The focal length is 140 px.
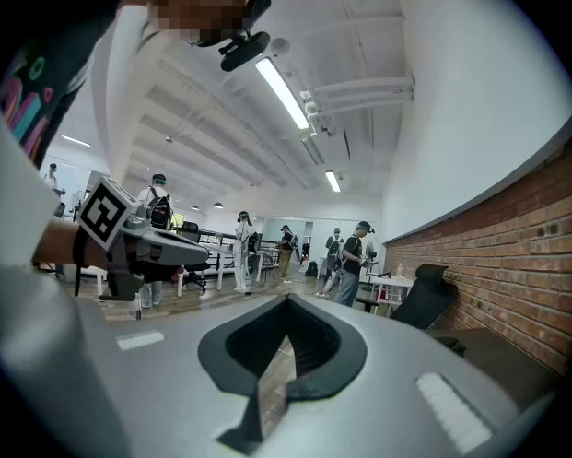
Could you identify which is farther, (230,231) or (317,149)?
(230,231)

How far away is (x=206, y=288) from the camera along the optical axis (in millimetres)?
2185

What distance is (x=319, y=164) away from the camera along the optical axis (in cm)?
268.2

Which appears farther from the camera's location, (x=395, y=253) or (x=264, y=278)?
(x=264, y=278)

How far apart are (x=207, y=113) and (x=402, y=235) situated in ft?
13.72

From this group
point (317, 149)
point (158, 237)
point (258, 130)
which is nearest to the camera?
point (158, 237)

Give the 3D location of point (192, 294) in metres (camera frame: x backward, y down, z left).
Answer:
(-1.844, 1.036, 1.466)

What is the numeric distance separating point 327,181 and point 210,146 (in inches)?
140.08

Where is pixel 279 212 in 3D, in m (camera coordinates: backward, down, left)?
(-5.020, -0.606, 0.235)

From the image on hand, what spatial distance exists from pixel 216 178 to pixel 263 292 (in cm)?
420.8

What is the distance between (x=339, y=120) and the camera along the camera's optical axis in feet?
6.04

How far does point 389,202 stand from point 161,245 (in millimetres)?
3613

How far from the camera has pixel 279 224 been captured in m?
5.00

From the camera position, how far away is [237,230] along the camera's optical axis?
237.7 centimetres

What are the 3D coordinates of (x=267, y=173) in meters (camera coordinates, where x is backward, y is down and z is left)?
(-4.182, -1.747, 0.585)

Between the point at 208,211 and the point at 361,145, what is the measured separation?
5669 mm

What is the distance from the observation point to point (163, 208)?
4.077ft

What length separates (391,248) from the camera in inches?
105.60

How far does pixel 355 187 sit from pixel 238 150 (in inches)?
139.90

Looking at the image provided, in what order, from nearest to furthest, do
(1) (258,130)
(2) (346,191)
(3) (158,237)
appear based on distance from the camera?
1. (3) (158,237)
2. (1) (258,130)
3. (2) (346,191)

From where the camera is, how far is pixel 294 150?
3097 millimetres

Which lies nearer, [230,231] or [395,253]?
[395,253]

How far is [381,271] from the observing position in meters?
3.29
